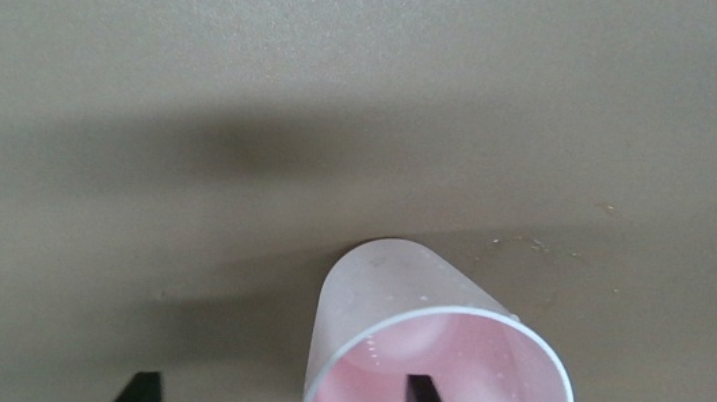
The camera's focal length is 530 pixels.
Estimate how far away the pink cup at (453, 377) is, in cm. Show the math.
Physical size ~ 7.0 cm
Opposite edges: (305, 377), (567, 377)
Apparent size = 567 - 305 = 262 px
Distance = focal length * physical size / apparent size = 530 * 7.0 / 262 = 14.2 cm
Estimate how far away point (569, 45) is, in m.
0.197
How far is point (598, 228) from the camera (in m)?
0.217
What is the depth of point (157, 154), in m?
0.198
